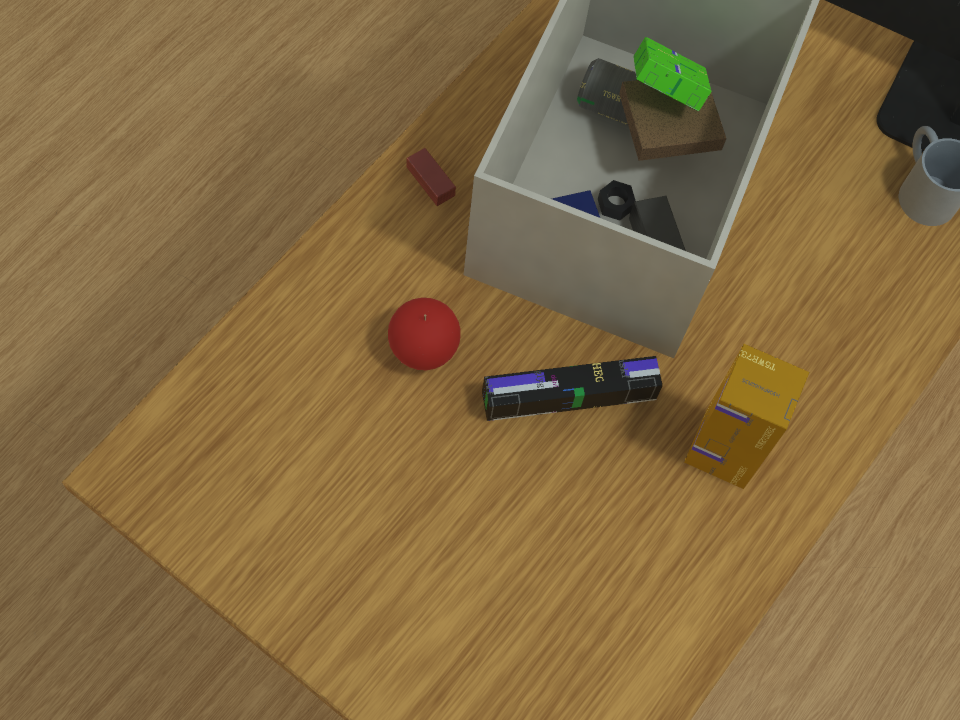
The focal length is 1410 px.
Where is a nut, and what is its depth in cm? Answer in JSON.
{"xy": [616, 191], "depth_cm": 167.1}
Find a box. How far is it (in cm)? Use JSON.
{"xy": [671, 74], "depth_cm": 156.6}
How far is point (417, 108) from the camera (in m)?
2.674
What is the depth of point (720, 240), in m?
1.415
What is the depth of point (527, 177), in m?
1.683
